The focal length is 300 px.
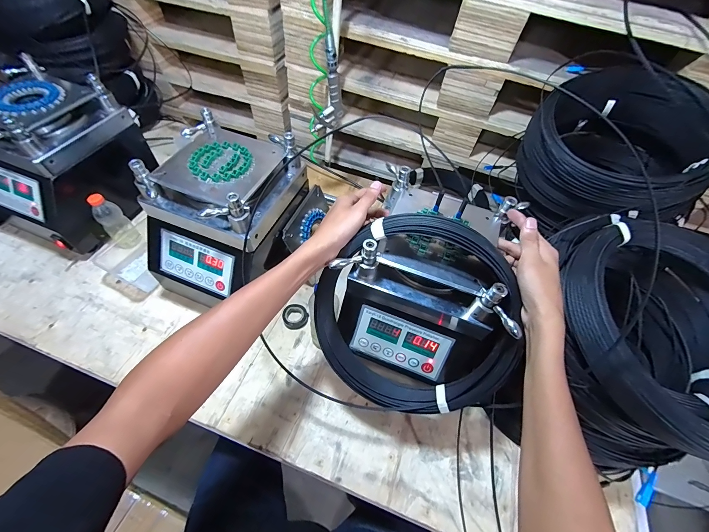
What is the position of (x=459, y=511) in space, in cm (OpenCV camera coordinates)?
(16.9, 39.6, 48.5)

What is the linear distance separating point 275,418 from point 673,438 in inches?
21.97

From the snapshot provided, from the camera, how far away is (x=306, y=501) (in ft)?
4.108

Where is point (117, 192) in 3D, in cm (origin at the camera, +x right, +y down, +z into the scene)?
(-60.8, -18.9, 77.1)

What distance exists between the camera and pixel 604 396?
0.375m

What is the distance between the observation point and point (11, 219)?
0.762m

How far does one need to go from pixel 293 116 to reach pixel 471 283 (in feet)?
2.748

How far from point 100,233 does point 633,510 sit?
4.036ft

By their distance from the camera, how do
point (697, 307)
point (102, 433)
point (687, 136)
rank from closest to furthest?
point (102, 433)
point (697, 307)
point (687, 136)

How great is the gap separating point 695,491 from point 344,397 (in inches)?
59.88

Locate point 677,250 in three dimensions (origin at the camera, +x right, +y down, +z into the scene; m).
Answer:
(0.500, -0.024, 0.466)

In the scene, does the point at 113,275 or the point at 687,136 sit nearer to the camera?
the point at 687,136

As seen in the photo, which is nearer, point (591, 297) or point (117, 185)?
point (591, 297)

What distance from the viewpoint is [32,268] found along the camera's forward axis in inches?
27.20

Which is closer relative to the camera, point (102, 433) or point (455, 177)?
point (102, 433)

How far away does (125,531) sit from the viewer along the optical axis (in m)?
0.556

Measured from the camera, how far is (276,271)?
380 millimetres

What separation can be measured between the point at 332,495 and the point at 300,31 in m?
1.575

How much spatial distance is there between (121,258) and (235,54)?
26.57 inches

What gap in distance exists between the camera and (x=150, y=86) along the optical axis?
3.174ft

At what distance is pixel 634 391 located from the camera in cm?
34.8

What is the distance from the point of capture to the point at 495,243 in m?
0.466

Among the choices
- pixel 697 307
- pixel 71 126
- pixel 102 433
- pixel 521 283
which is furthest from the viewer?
pixel 71 126
